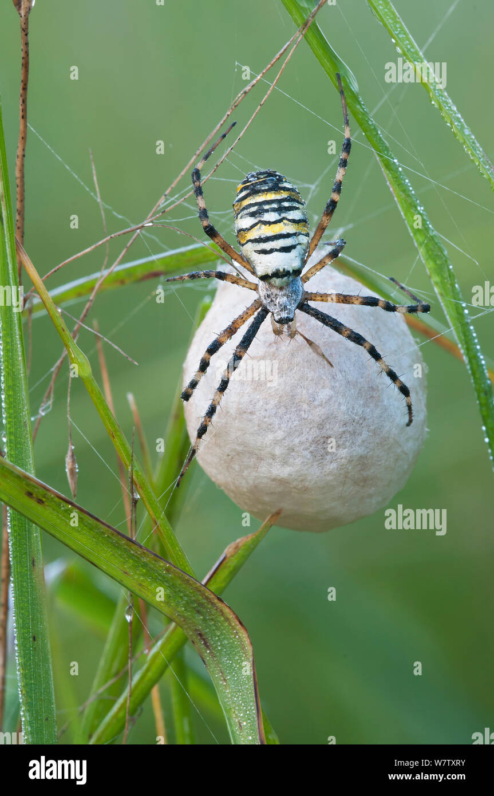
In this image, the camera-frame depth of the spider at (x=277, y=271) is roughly 8 cm.
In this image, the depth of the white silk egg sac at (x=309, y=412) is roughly 7 cm.
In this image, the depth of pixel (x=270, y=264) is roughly 8 cm.
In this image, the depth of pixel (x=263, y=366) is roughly 7 cm.
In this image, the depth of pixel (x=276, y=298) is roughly 8 cm.
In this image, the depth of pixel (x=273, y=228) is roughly 8 cm.
